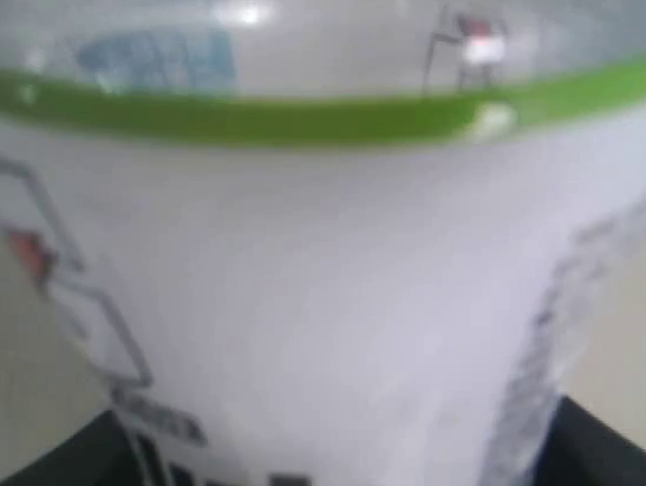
Measured from the camera, the point at (20,402) is 171 millimeters away.
The range from the camera to the point at (65,364) is 181 millimeters.
The z-distance from the camera to the point at (60,343) is 186 millimeters.
The point at (2,461) and the point at (628,356) sit about 232 millimeters from each other.
In the real scene, the point at (60,343) and the point at (65,364) are separated by 8 millimeters, point to point.
From the lens, the point at (628,356) is about 246 millimeters away.
Of the point at (57,342) and the point at (2,461), the one nearer the lens is the point at (2,461).
The estimated depth of the point at (36,423) from the camera is 168 millimeters.
